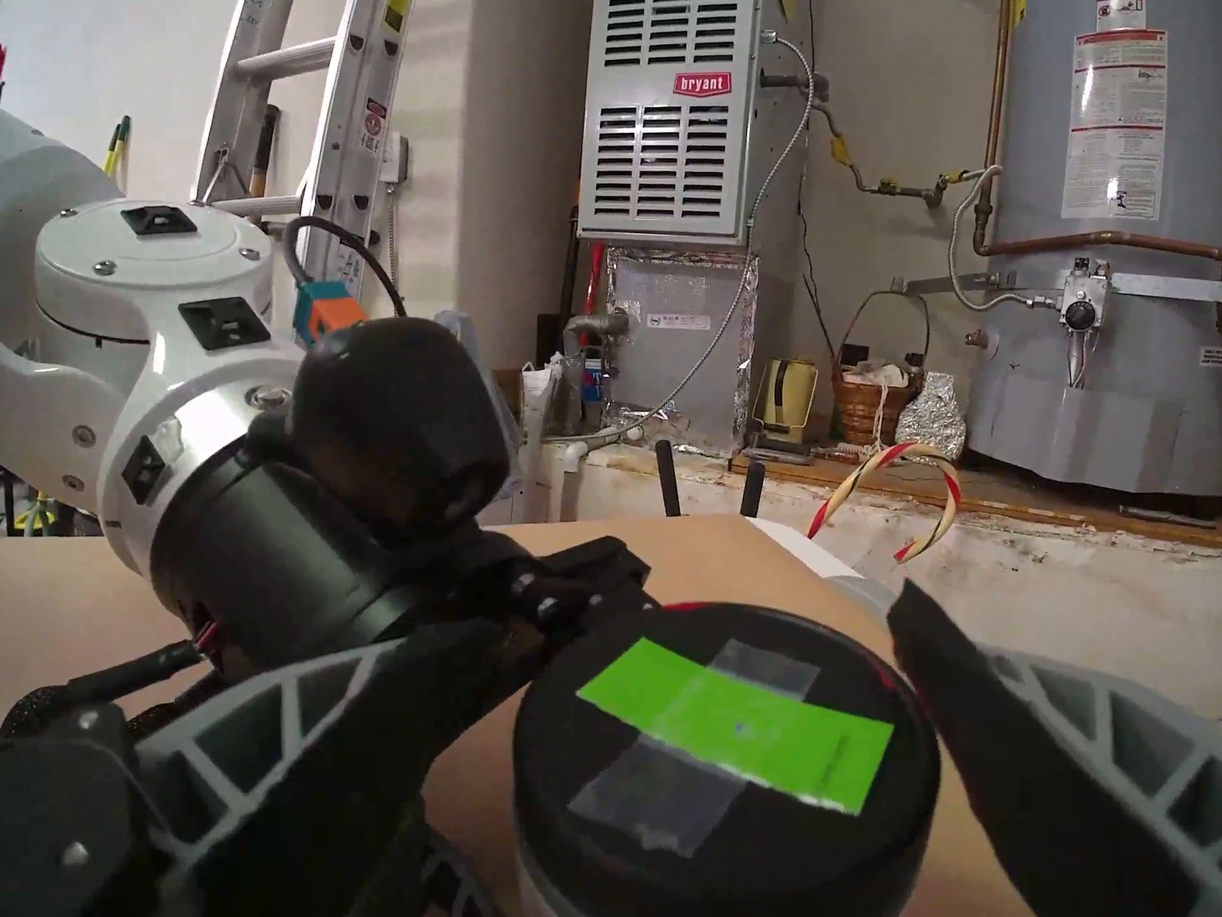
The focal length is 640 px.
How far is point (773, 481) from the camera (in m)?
1.258
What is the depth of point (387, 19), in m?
1.088
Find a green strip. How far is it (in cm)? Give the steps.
Pixel: (816, 754)
Opposite edges: (597, 675), (876, 773)
Size in the image = sqrt((876 - 597)^2 + (773 - 675)^2) = 296 px
Physical size: about 4.8 cm
Depth = focal length * physical size / size in the image = 640 * 4.8 / 296 = 10.4 cm
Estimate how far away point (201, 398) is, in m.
0.154
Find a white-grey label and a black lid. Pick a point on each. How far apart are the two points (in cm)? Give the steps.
White-grey label: at (653, 319), depth: about 148.1 cm
Black lid: at (787, 881), depth: about 7.6 cm
Gap in the image plane: about 39.7 cm
Depth gap = 148.1 - 7.6 = 140.5 cm
Straight-line distance = sqrt(gap in the image plane^2 + depth gap^2) = sqrt(39.7^2 + 140.5^2) = 146.0 cm
